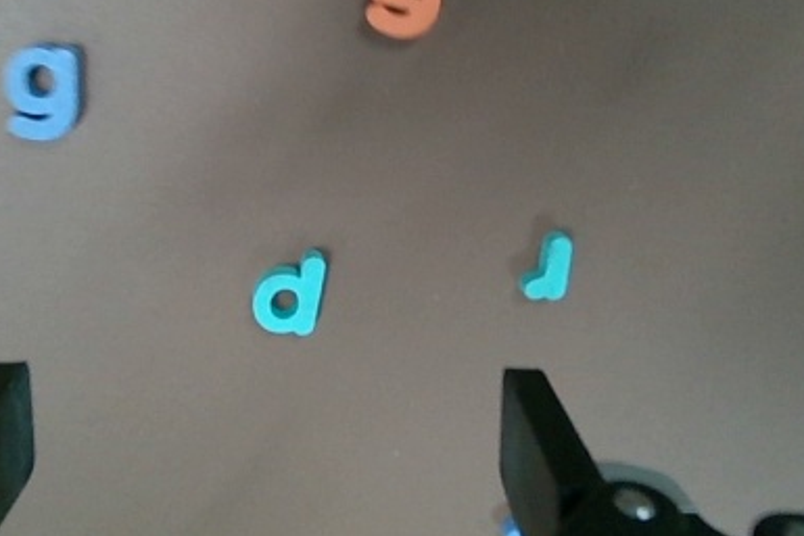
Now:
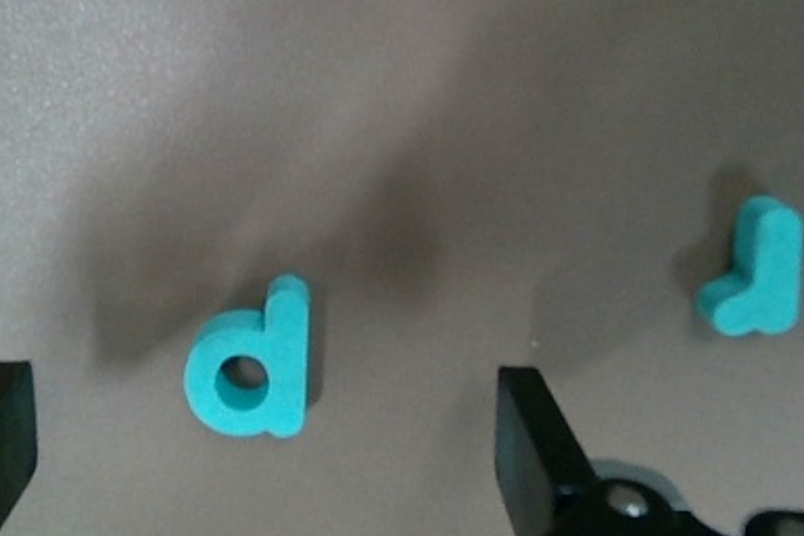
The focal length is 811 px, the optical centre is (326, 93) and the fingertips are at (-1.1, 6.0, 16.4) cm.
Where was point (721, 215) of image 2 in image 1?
[535, 238]
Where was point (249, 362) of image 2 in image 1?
[290, 293]
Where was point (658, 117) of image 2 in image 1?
[510, 187]
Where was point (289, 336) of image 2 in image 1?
[312, 281]
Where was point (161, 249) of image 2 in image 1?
[249, 230]
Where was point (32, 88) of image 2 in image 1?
[191, 134]
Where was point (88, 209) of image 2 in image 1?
[212, 202]
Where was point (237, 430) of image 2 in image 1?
[277, 330]
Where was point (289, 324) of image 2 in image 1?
[313, 275]
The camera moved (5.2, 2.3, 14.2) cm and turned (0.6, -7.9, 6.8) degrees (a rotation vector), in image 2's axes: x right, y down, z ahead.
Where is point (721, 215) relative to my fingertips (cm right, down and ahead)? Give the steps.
In image 1: (535, 238)
Lens distortion: too large to triangulate
Depth by eye: about 15.8 cm
Right of the camera = (x - centre x) * depth / focal length = (721 - 326) * 15.8 / 811 = 7.7 cm
Down from the camera = (y - centre y) * depth / focal length = (215 - 93) * 15.8 / 811 = 2.4 cm
From the fingertips = (right, down, depth) - fingertips = (7.7, 2.4, 15.8) - (-1.1, 6.0, 16.4) = (8.8, -3.6, -0.6) cm
Between the fingers? no
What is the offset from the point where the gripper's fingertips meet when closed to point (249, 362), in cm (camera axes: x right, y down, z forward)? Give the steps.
In image 1: (290, 293)
Lens distortion: small
With the camera's turn undone = (290, 293) rotated by (-0.6, 7.9, -6.8) degrees = (427, 299)
Parallax in x = 427 - 249 = 178 px
Pixels from centre = 427 - 326 = 101 px
Depth = (focal length * move right - pixels from centre * move ahead) / parallax = (811 * 5.2 - 101 * 14.2) / 178 = (4217.2 - 1434.2) / 178 = 2783 / 178 = 15.6 cm
Right of the camera = (x - centre x) * depth / focal length = (249 - 326) * 15.6 / 811 = -1.5 cm
Down from the camera = (y - centre y) * depth / focal length = (362 - 93) * 15.6 / 811 = 5.2 cm
From the fingertips = (right, down, depth) - fingertips = (-1.5, 5.2, 15.6) - (-1.1, 6.0, 16.4) = (-0.4, -0.8, -0.8) cm
Between the fingers? yes
